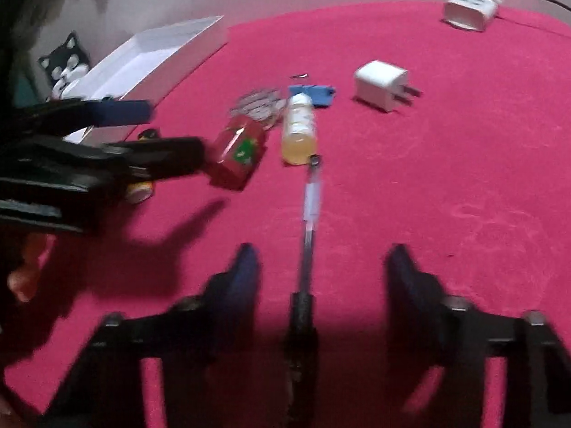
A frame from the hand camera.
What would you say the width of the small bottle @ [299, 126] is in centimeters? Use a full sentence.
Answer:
The true width of the small bottle @ [299, 126] is 2.0 cm.
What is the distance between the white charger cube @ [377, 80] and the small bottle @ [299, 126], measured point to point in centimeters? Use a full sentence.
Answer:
A straight line from the white charger cube @ [377, 80] to the small bottle @ [299, 126] would be 6.4 cm long.
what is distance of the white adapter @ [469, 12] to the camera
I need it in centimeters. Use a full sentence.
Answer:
The distance from the camera to the white adapter @ [469, 12] is 26.0 cm.
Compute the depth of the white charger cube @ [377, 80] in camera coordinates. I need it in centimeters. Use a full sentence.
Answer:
The distance between the lens and the white charger cube @ [377, 80] is 18.3 cm.
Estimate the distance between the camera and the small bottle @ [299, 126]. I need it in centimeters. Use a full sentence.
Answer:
The range from the camera to the small bottle @ [299, 126] is 17.1 cm.
